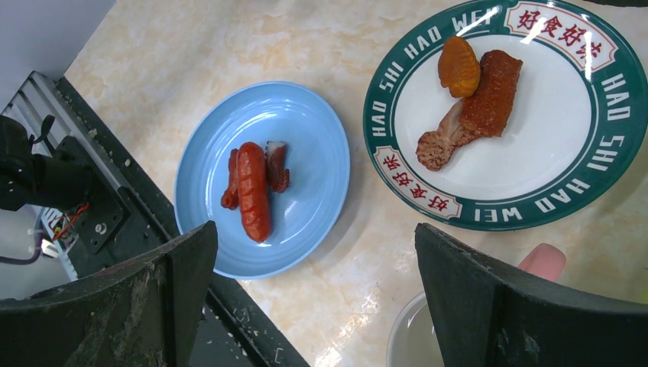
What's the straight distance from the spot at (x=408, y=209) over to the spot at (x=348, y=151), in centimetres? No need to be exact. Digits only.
7

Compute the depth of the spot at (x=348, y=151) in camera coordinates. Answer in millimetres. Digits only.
287

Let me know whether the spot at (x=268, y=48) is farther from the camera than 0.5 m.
no

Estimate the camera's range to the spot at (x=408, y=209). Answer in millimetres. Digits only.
286

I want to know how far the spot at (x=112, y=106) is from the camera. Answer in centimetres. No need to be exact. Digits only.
48

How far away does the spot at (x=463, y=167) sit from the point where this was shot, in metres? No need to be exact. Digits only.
0.27

